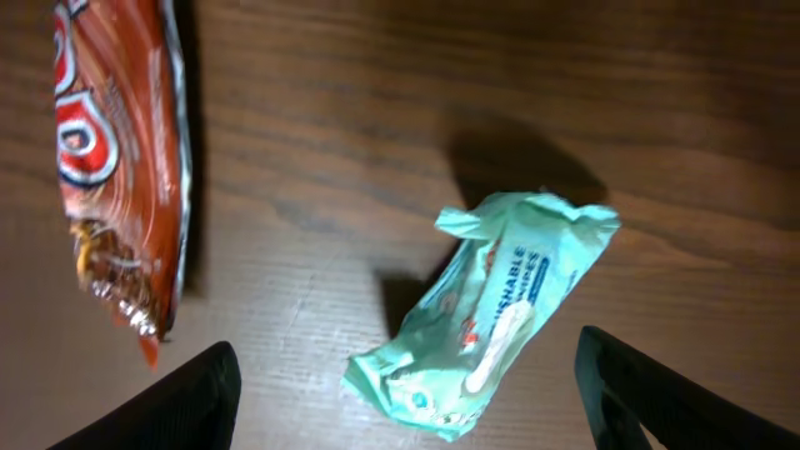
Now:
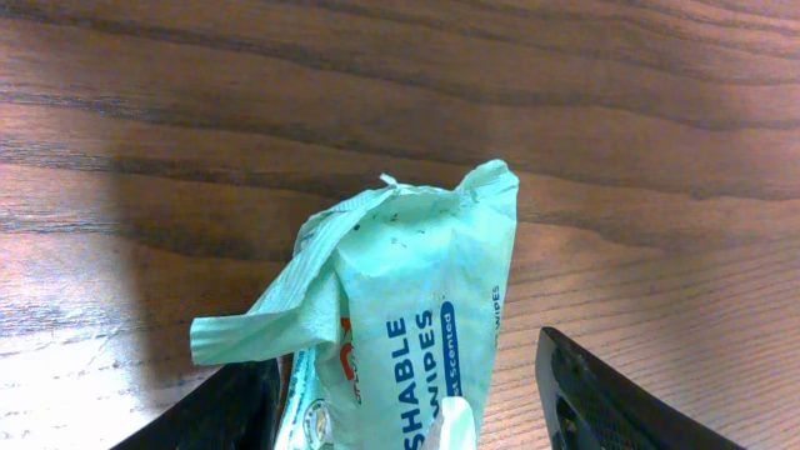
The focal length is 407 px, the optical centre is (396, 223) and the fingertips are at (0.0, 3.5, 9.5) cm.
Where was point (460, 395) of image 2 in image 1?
[532, 306]
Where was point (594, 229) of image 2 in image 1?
[661, 236]
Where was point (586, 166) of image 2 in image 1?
[659, 189]
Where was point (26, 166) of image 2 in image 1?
[332, 155]
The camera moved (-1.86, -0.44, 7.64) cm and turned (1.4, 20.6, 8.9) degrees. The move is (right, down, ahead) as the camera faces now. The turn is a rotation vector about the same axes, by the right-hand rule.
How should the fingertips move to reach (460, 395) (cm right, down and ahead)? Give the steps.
Match in image 1: (532, 306)
Lens distortion: small
With the camera's turn undone = (532, 306) rotated by (-1.4, -20.6, -8.9) degrees = (393, 302)
Parallax in y = 302 - 395 = -93 px
Pixels from centre = 302 - 223 = 79 px
Depth = (focal length * move down - pixels from centre * move ahead) / parallax = (407 * (-0.44) - 79 * 7.64) / (-93) = (-179.08 - 603.56) / (-93) = -782.64 / (-93) = 8.4 cm
Right of the camera = (x - centre x) * depth / focal length = (460 - 396) * 8.4 / 407 = 1.3 cm
Down from the camera = (y - centre y) * depth / focal length = (395 - 223) * 8.4 / 407 = 3.5 cm
From the fingertips = (right, down, depth) - fingertips = (1.3, 3.5, 8.4) - (0.0, 3.5, 9.5) = (1.3, 0.0, -1.1) cm
Between the fingers? yes
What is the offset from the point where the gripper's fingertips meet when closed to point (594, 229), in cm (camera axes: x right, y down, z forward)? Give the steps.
Match in image 1: (661, 236)
Lens distortion: small
With the camera's turn undone = (661, 236) rotated by (-1.4, -20.6, -8.9) degrees = (486, 219)
Parallax in x = 486 - 594 = -108 px
Pixels from centre = 486 - 396 = 90 px
Depth = (focal length * move right - pixels from centre * move ahead) / parallax = (407 * (-1.86) - 90 * 7.64) / (-108) = (-757.02 - 687.6) / (-108) = -1444.62 / (-108) = 13.4 cm
Right of the camera = (x - centre x) * depth / focal length = (594 - 396) * 13.4 / 407 = 6.5 cm
Down from the camera = (y - centre y) * depth / focal length = (229 - 223) * 13.4 / 407 = 0.2 cm
From the fingertips = (right, down, depth) - fingertips = (6.5, 0.2, 13.4) - (0.0, 3.5, 9.5) = (6.5, -3.3, 3.9) cm
Between the fingers? no
